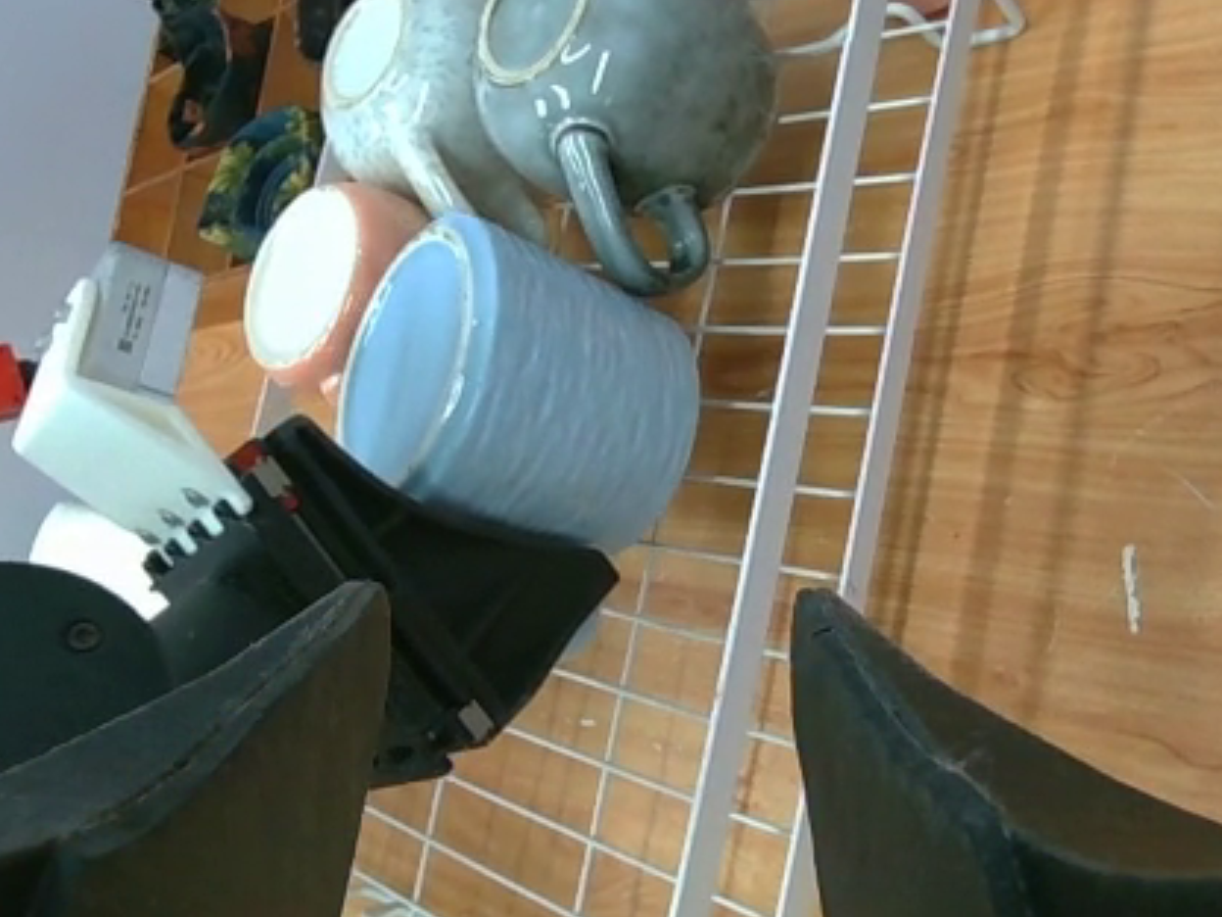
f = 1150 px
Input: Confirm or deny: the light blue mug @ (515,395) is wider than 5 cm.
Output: Yes.
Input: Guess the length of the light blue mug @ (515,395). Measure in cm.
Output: 11.8 cm.
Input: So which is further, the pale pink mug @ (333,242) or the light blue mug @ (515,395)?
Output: The pale pink mug.
